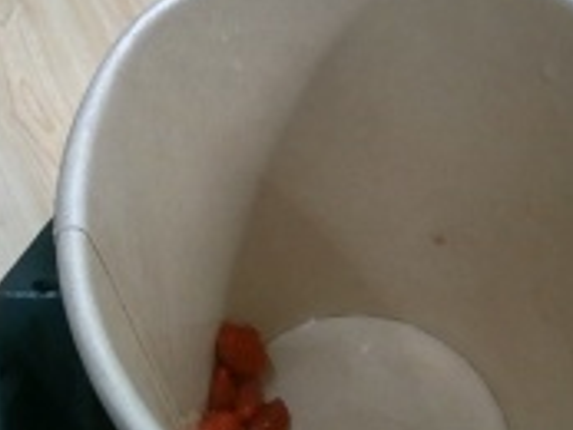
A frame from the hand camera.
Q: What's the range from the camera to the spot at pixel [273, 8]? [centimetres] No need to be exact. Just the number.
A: 9
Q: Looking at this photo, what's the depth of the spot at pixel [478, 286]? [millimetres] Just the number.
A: 135
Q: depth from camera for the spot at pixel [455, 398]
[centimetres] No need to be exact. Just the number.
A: 15
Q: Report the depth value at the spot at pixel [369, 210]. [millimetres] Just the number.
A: 138
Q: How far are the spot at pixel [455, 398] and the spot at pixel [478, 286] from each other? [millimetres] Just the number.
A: 26
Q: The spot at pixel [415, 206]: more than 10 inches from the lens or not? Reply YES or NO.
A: NO
